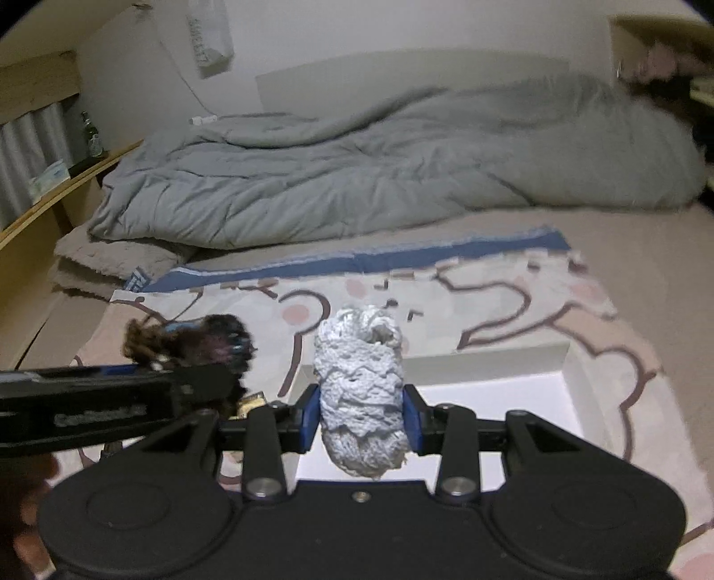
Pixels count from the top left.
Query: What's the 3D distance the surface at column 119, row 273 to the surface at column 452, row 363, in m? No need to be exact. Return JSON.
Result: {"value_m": 0.77}
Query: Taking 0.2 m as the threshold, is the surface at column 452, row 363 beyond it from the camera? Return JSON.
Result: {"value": true}
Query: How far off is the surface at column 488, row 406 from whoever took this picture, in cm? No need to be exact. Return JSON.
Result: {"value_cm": 33}
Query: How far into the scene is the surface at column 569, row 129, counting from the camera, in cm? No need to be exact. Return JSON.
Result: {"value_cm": 71}
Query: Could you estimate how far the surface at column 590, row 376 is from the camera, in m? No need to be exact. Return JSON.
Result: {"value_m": 0.28}
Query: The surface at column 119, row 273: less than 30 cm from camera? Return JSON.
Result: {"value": false}
